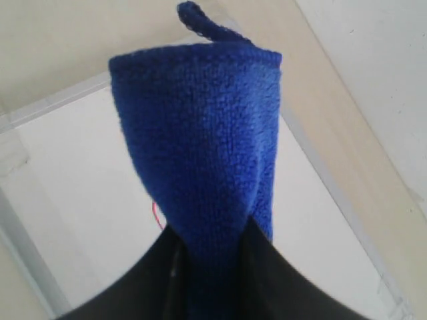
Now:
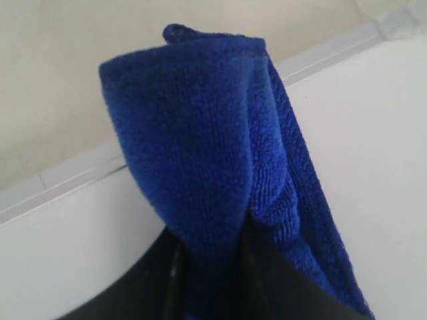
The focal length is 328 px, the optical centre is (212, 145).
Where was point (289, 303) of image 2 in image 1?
on the gripper
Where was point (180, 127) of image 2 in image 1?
moved
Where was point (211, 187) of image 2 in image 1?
moved
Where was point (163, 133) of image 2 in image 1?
moved
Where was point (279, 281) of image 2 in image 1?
on the gripper
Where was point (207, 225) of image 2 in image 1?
moved
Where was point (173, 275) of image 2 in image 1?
on the gripper
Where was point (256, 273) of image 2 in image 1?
on the gripper
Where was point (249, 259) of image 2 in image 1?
on the gripper
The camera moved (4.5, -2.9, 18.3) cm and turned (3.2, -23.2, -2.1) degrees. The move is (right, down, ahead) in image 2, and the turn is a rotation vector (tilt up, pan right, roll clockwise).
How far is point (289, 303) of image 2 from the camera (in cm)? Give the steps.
Match in image 1: it moves with the camera, so can't triangulate
Estimated depth ≈ 6.4 cm
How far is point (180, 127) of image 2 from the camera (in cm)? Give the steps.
Match in image 1: it moved, so can't triangulate
Estimated depth ≈ 8.0 cm
